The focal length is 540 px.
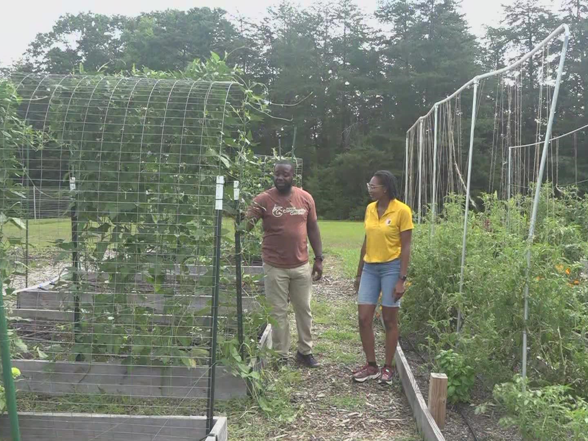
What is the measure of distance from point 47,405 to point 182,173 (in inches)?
70.1

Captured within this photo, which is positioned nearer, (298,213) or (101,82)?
(101,82)

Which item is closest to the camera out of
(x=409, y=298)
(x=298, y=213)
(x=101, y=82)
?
(x=101, y=82)

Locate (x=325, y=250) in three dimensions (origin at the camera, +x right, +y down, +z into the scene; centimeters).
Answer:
(77, 74, 1297)

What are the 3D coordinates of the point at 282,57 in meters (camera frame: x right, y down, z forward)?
(-0.70, -10.29, 34.03)

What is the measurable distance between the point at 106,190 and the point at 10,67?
1.49 m

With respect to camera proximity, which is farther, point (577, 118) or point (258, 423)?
point (577, 118)

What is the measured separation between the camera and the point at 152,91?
12.0 ft

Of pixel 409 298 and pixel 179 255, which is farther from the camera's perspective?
pixel 409 298

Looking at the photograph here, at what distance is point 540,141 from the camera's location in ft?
14.8

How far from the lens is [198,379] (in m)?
3.54

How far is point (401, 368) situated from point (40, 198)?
3.06m

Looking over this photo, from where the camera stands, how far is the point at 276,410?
3.77 meters

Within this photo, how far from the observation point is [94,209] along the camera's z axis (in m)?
3.67

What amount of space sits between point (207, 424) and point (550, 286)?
212cm

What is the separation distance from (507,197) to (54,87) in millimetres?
4002

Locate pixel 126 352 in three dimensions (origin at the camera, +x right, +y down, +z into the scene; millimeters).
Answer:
(-1174, 925, 3825)

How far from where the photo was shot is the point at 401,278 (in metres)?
4.03

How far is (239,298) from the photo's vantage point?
13.0 ft

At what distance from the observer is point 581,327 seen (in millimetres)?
3228

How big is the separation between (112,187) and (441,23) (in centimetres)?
3199

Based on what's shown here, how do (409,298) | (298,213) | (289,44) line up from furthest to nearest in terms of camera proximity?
(289,44) > (409,298) > (298,213)

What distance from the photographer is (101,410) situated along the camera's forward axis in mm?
3567
